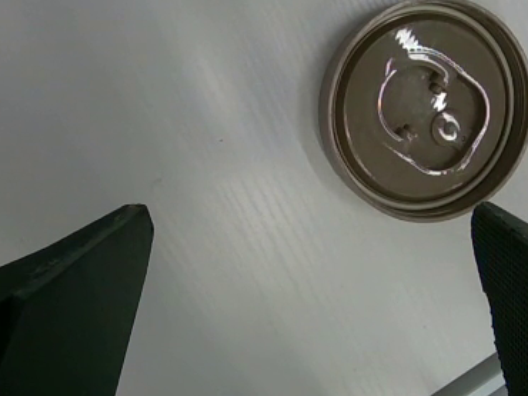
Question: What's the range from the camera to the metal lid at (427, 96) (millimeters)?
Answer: 294mm

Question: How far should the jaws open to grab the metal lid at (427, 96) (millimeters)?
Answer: 117mm

